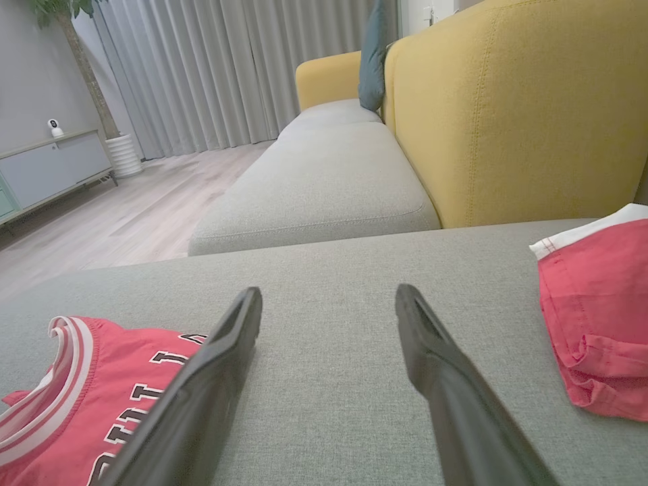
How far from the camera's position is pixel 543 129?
0.517m

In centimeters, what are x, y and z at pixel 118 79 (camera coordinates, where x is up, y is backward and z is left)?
(174.5, -362.1, 219.3)

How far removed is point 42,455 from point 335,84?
281.0 centimetres

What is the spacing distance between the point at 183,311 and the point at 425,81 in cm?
74.7

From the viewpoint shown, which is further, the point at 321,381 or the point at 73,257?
the point at 73,257

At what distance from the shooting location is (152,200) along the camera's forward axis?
7.781ft

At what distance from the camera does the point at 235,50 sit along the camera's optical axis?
346.5 centimetres

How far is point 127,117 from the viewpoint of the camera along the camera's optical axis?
148.75 inches

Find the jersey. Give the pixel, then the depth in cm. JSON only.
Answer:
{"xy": [67, 405], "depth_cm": 25.2}

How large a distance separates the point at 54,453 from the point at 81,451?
2.8cm

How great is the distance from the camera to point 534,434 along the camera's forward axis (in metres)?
0.207

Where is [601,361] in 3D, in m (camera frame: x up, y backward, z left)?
(-0.080, -0.214, -0.189)

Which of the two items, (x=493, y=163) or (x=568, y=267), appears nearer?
(x=568, y=267)

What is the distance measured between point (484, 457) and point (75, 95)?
3.971 metres

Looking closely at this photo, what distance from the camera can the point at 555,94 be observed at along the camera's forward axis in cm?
49.5

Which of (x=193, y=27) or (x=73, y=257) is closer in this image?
(x=73, y=257)

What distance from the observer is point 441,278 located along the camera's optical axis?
366mm

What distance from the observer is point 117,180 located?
3183 mm
